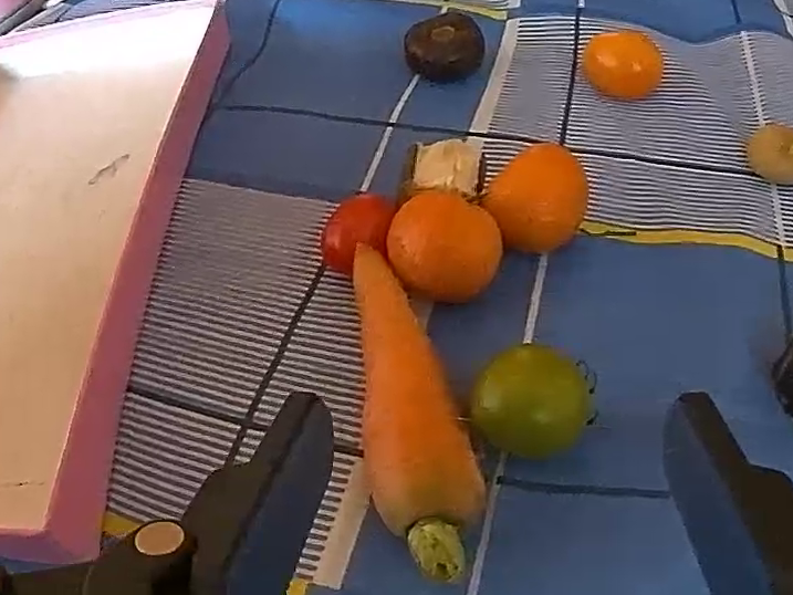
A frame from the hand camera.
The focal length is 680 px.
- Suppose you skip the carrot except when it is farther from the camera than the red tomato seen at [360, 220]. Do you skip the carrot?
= yes
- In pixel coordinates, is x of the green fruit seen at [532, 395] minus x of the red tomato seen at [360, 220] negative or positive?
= positive
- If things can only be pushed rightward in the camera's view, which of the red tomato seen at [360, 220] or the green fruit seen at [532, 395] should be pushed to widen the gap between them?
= the green fruit
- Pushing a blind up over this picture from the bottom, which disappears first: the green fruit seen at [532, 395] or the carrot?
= the carrot
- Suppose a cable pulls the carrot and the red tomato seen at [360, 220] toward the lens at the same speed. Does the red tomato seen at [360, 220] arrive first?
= no
